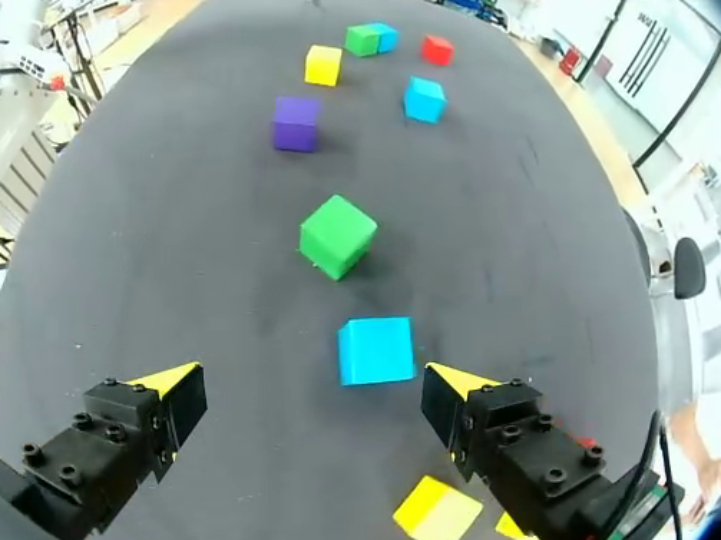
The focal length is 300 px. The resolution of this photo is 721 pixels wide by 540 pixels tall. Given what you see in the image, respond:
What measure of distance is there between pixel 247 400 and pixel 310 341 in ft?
0.155

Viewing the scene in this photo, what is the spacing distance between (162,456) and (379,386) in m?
0.118

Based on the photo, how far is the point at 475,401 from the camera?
7.1 centimetres

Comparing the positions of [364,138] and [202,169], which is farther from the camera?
[364,138]

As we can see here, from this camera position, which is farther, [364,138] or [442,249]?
[364,138]

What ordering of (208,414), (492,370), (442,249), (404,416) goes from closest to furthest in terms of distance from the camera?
(208,414) < (404,416) < (492,370) < (442,249)

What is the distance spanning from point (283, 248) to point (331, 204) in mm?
42

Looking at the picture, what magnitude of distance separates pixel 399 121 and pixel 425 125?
0.085ft

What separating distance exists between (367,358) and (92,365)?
6.37 inches

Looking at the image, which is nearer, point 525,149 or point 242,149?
point 242,149

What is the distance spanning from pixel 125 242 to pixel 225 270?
0.078 metres

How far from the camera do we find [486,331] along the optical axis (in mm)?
185

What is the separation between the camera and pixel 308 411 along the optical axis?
145 mm

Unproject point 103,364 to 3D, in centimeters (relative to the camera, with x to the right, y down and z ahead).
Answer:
(-14.7, 5.8, 12.3)

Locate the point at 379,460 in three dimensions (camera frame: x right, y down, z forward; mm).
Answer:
(13, 103, 141)

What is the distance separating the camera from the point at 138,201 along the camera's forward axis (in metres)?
0.169

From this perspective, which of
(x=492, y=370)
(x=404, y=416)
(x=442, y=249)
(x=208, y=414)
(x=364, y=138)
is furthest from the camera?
(x=364, y=138)

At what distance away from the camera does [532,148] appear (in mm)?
291

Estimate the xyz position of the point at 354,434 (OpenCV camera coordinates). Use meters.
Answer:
(-0.001, 0.088, 0.144)

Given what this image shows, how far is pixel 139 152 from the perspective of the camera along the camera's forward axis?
0.184 m

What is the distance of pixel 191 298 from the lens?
0.504 feet

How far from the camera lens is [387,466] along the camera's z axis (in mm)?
140

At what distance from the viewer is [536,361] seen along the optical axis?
0.184 m
